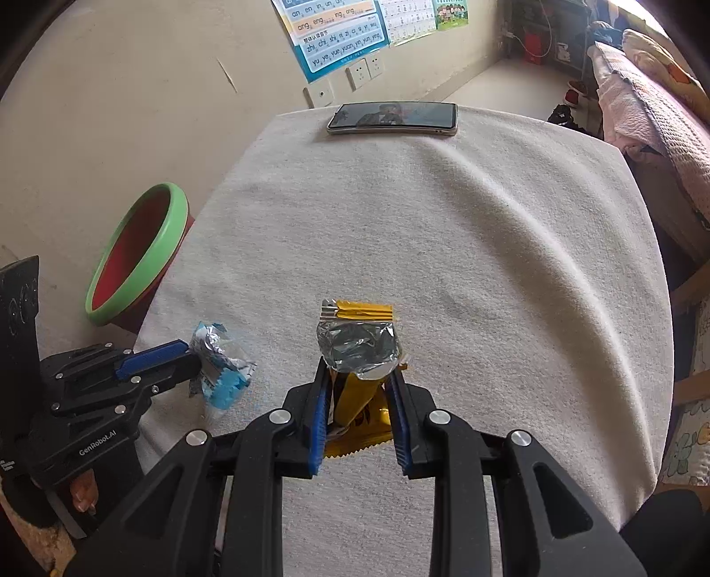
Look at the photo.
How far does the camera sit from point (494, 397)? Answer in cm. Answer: 14.9 cm.
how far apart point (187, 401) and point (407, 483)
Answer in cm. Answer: 19.4 cm.
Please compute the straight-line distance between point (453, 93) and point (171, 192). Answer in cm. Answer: 142.8 cm.
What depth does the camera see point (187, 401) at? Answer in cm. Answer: 20.0 cm.
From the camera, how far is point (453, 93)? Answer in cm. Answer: 106.3 cm.
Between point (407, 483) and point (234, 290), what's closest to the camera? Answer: Point (407, 483).
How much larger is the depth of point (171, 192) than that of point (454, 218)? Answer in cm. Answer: 9.6 cm.
